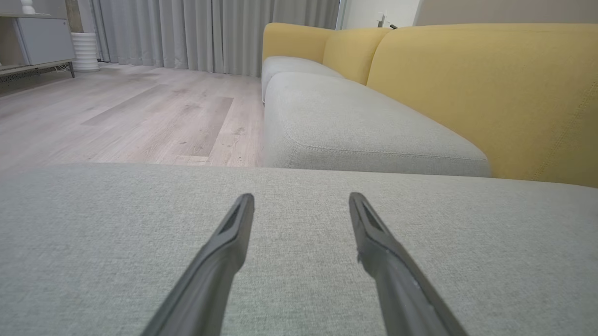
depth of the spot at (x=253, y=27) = 305 cm
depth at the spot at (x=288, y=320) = 13 cm
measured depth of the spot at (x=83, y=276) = 14 cm
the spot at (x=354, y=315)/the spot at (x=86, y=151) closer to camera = the spot at (x=354, y=315)
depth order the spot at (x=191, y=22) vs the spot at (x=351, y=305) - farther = the spot at (x=191, y=22)
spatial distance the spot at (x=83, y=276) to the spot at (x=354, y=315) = 17 cm
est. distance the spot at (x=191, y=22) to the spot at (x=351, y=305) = 358 cm
